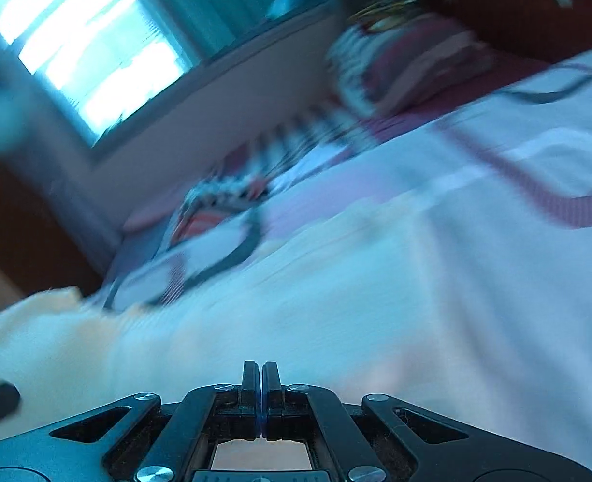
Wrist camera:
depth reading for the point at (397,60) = 105.6 centimetres
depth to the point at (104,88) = 174.5 centimetres
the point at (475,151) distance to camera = 27.8 centimetres
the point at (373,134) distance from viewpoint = 108.6 centimetres
